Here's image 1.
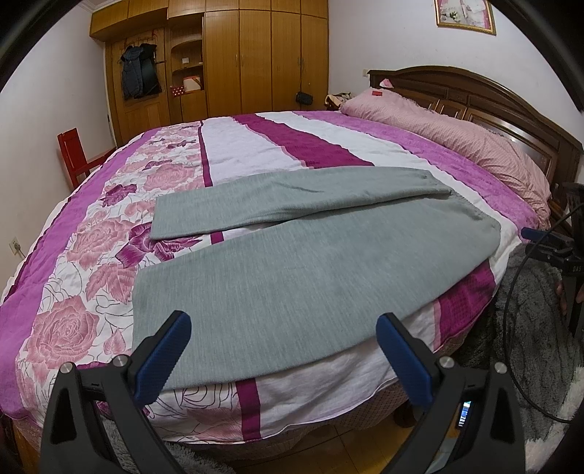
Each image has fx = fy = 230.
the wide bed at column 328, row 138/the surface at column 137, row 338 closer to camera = The surface at column 137, row 338
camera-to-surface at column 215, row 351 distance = 15.8 centimeters
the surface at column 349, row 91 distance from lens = 213.8 centimeters
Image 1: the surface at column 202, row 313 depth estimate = 18.5 centimeters
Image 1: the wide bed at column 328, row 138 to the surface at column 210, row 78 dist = 226.9 centimeters
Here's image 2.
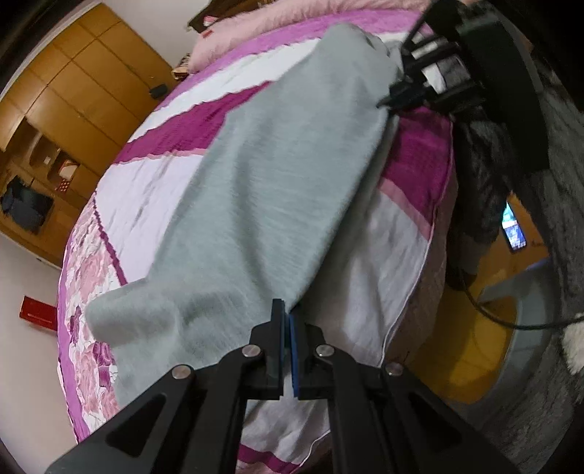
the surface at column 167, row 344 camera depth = 14.7 centimeters
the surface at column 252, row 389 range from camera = 6.7 centimeters
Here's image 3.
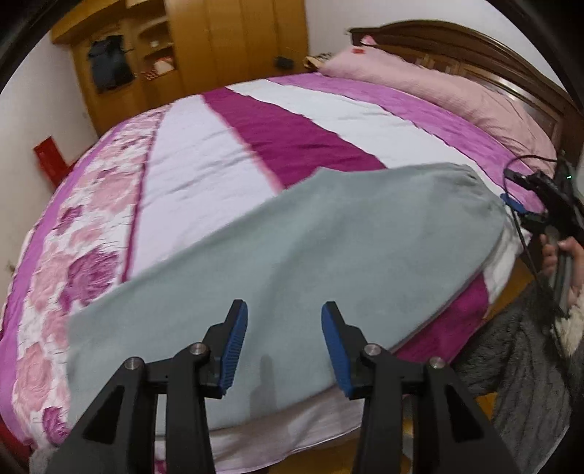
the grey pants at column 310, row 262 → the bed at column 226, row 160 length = 25.9 centimeters
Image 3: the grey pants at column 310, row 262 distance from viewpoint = 20.7 centimeters
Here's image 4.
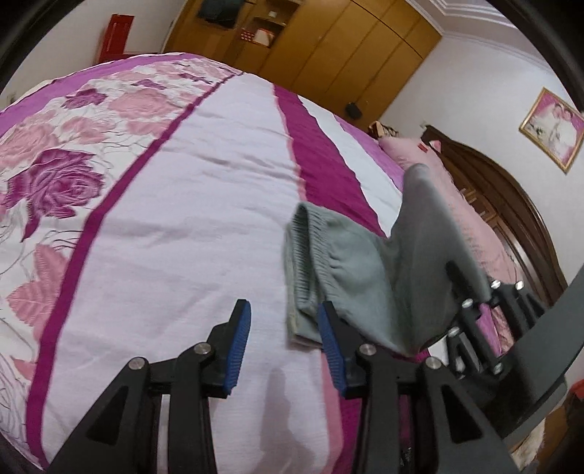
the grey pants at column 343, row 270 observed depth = 21.8 centimeters
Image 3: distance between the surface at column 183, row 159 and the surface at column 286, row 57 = 270.1 centimeters
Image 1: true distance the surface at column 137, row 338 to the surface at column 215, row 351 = 7.7 centimeters
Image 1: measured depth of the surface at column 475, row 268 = 23.3 centimeters
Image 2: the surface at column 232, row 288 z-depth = 14.4 centimeters
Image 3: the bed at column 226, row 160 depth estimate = 36.2 centimeters
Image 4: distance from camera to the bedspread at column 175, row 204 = 18.9 centimeters
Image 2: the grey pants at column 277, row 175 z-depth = 17.5 centimeters
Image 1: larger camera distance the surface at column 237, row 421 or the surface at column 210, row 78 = The surface at column 210, row 78
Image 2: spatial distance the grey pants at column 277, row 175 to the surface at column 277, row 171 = 0.5 centimeters
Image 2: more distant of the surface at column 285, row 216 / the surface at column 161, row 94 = The surface at column 161, row 94
